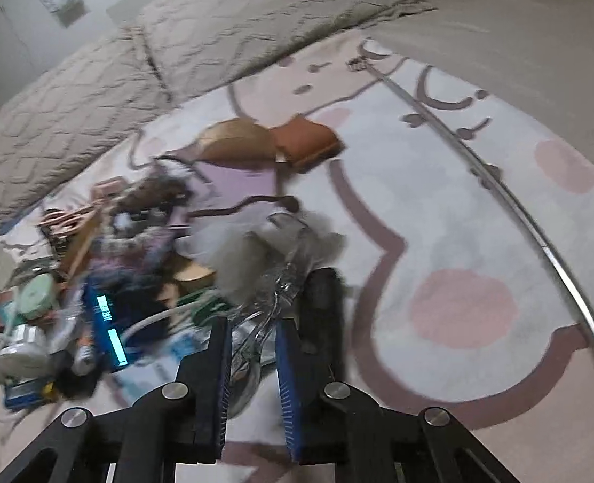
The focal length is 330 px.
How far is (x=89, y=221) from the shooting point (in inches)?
10.32

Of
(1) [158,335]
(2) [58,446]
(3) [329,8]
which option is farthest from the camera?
(3) [329,8]

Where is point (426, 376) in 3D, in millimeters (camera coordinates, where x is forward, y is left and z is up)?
(111, -50, -50)

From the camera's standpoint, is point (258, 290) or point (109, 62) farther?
point (109, 62)

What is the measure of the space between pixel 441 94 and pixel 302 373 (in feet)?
0.84

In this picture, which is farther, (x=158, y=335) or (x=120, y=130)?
(x=120, y=130)

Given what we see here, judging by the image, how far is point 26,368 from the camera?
18.3 cm

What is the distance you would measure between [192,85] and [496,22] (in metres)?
0.63

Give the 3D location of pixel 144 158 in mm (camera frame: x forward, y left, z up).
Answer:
(435, 219, 123)

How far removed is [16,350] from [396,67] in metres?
0.45

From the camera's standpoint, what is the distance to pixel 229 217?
0.524 ft

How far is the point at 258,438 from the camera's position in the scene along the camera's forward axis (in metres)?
0.12

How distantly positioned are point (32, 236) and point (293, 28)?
675 mm

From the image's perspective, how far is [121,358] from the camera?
16.2cm

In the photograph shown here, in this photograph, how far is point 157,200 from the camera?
0.666 ft

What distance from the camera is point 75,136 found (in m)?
0.63

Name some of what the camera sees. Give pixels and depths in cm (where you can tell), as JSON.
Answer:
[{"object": "bed", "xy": [491, 37], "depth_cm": 33.1}, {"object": "long curved metal rod", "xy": [545, 251]}]

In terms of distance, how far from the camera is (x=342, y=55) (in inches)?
16.05
